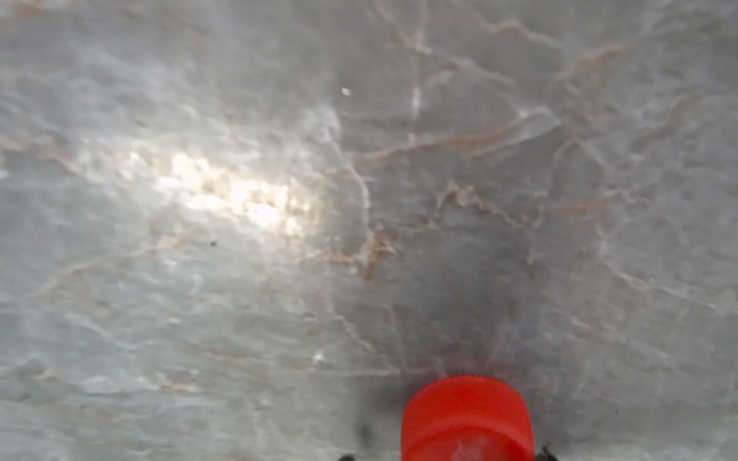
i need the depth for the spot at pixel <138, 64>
69 mm
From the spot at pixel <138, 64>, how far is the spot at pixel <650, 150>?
80 mm
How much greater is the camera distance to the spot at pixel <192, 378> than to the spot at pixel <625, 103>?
37 mm
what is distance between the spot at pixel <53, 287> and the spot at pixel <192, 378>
30 mm
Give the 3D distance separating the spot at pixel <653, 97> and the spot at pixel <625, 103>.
4 mm
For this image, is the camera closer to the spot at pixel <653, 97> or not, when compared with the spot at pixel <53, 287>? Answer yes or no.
yes
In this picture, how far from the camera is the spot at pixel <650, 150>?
59 mm
